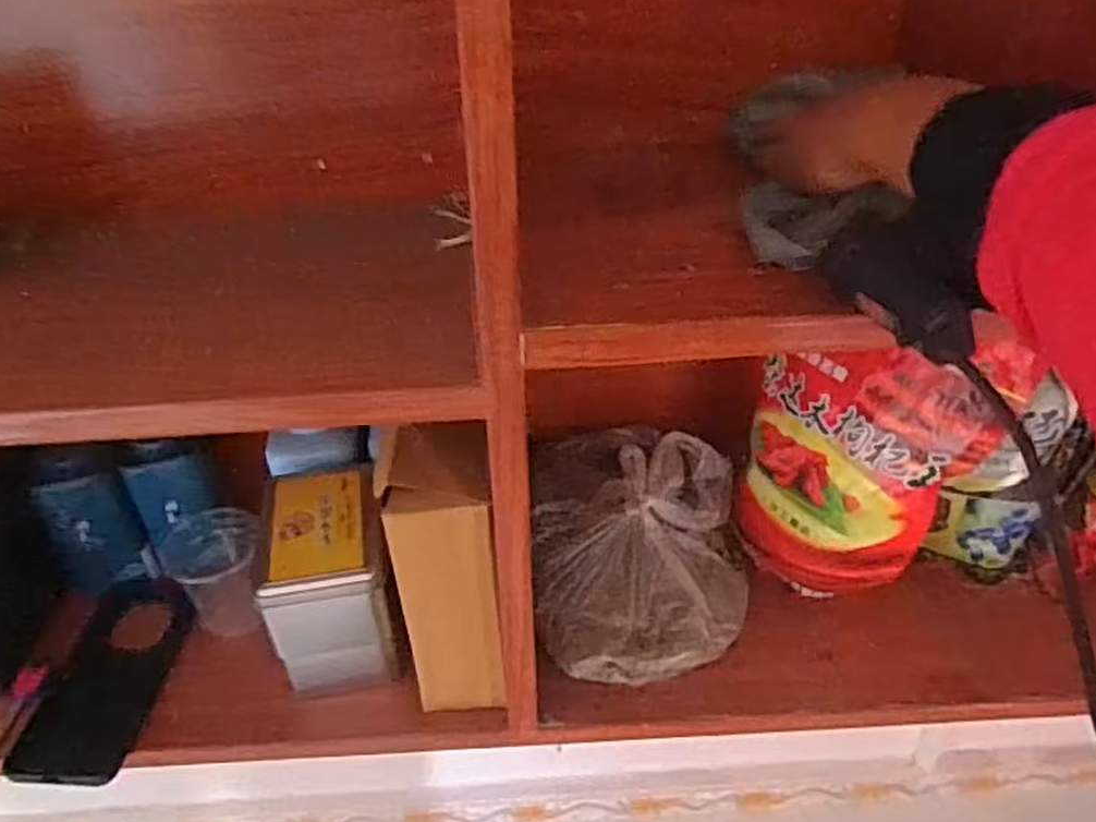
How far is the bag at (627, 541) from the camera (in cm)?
59.8
